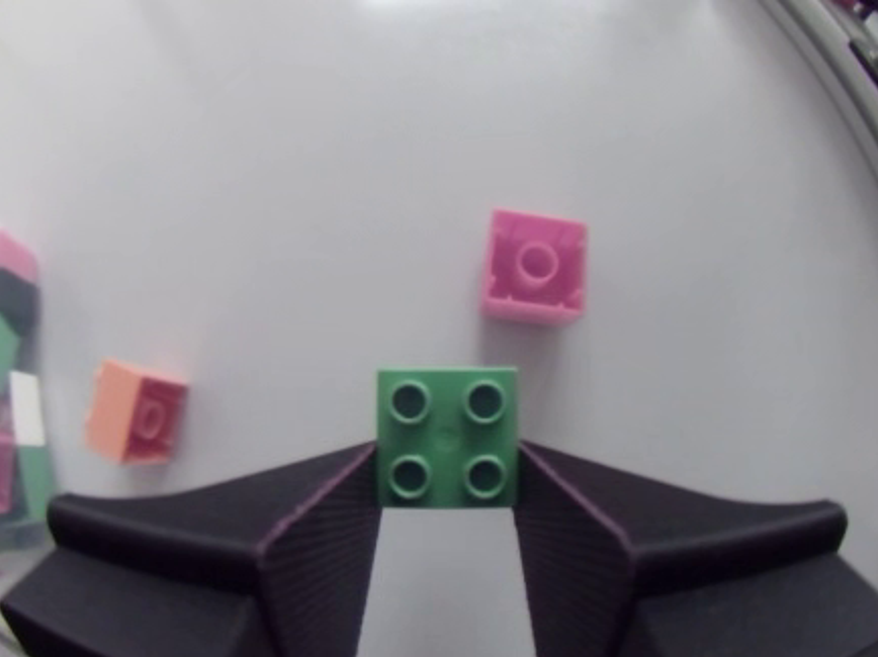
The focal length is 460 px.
The physical width of the green brick at (x=448, y=433) comes out to 29 millimeters.
Of the green brick at (x=448, y=433) and the pink brick at (x=537, y=265), the one sitting further away is the pink brick.
